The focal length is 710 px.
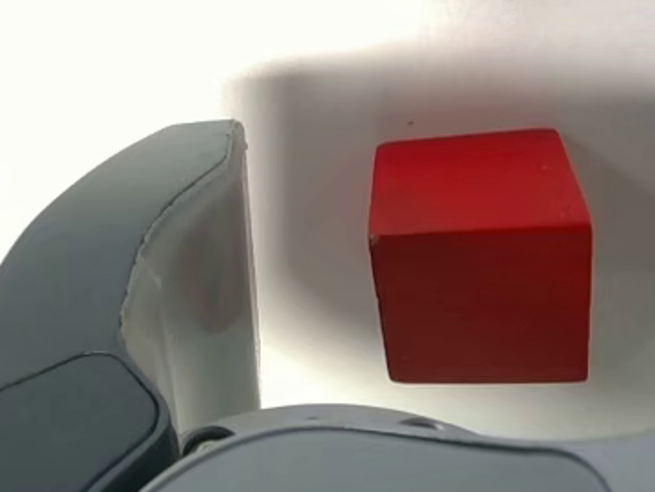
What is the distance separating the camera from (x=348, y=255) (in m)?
0.191

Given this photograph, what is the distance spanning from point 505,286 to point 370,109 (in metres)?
0.052

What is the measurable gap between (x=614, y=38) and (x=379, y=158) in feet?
0.178

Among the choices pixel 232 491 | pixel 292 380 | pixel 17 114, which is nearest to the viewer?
pixel 232 491

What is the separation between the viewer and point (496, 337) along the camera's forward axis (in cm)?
14.8

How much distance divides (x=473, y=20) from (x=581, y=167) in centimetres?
4.4

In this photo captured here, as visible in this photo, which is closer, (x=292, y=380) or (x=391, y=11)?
(x=391, y=11)

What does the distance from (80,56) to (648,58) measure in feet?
0.418

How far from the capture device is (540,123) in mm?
164

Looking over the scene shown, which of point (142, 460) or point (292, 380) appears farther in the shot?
point (292, 380)

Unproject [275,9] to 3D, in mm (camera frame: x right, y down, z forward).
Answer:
(-11, -53, 154)

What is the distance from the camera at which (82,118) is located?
0.174 metres

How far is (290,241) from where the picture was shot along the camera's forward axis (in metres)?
0.190

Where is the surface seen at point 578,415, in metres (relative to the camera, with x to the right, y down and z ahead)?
(0.070, 0.048, 0.215)

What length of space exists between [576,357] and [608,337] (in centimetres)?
5.4

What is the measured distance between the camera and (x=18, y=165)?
185mm

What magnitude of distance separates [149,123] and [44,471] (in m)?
0.123

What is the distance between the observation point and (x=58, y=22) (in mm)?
160

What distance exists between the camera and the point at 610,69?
0.155m

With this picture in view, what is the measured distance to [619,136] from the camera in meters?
0.164

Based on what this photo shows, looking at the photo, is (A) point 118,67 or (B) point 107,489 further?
(A) point 118,67

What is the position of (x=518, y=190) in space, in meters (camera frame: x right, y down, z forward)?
(0.037, -0.011, 0.145)

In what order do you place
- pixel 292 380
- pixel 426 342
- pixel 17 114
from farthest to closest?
1. pixel 292 380
2. pixel 17 114
3. pixel 426 342
